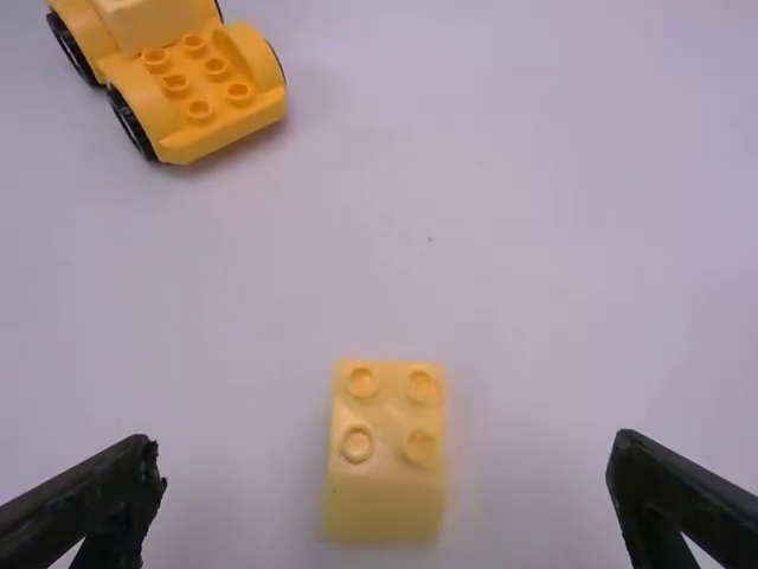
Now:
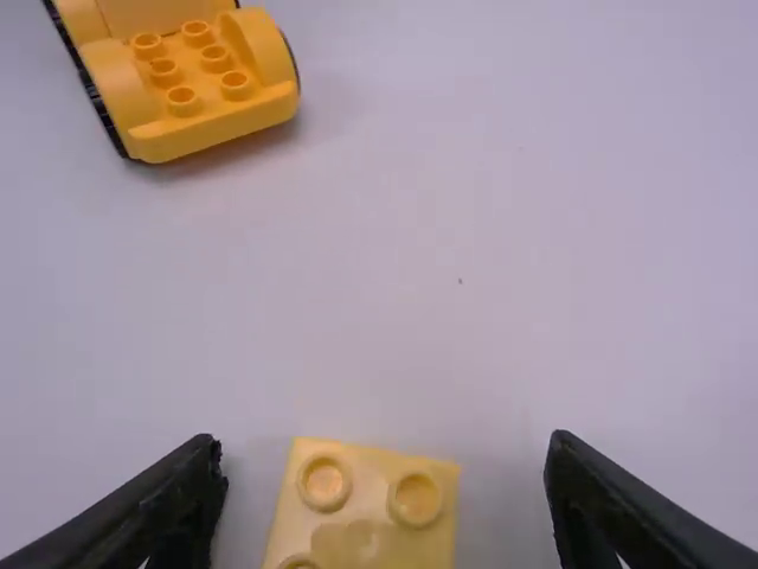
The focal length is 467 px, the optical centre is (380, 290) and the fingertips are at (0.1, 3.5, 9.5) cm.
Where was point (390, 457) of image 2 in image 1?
[400, 364]
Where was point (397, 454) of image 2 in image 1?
[404, 361]
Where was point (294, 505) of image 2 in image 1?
[344, 397]
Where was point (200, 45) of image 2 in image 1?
[198, 56]
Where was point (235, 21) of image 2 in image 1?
[229, 37]
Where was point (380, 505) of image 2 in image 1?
[399, 391]
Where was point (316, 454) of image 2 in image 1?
[354, 366]
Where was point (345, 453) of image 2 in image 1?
[371, 365]
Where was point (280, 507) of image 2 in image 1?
[335, 401]
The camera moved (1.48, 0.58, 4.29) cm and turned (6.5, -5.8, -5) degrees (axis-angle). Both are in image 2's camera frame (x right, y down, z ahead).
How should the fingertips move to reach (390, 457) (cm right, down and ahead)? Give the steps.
Match in image 1: (400, 364)
Lens distortion: small
Without the rotation = (400, 364) rotated by (-6.5, 5.8, 5) degrees = (440, 424)
Shift in x = 440 - 390 = 50 px
Pixels from centre = 440 - 380 = 60 px
Depth = (focal length * move right - pixels from centre * move ahead) / shift = (467 * 1.48 - 60 * 4.29) / 50 = (691.16 - 257.4) / 50 = 433.76 / 50 = 8.7 cm
Right of the camera = (x - centre x) * depth / focal length = (390 - 380) * 8.7 / 467 = 0.2 cm
Down from the camera = (y - centre y) * depth / focal length = (457 - 290) * 8.7 / 467 = 3.1 cm
Offset = (right, down, depth) - fingertips = (0.2, 3.1, 8.7) - (0.1, 3.5, 9.5) = (0.1, -0.4, -0.8) cm
If I closed now, would that point be between the fingertips? yes
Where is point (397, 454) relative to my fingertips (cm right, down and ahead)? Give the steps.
Match in image 1: (404, 361)
Lens distortion: small
Without the rotation = (404, 361) rotated by (-6.5, 5.8, 5) degrees = (444, 421)
Shift in x = 444 - 397 = 47 px
Pixels from centre = 444 - 380 = 64 px
Depth = (focal length * move right - pixels from centre * move ahead) / shift = (467 * 1.48 - 64 * 4.29) / 47 = (691.16 - 274.56) / 47 = 416.6 / 47 = 8.9 cm
Right of the camera = (x - centre x) * depth / focal length = (397 - 380) * 8.9 / 467 = 0.3 cm
Down from the camera = (y - centre y) * depth / focal length = (454 - 290) * 8.9 / 467 = 3.1 cm
Offset = (right, down, depth) - fingertips = (0.3, 3.1, 8.9) - (0.1, 3.5, 9.5) = (0.2, -0.4, -0.6) cm
If I closed now, would that point be between the fingertips? yes
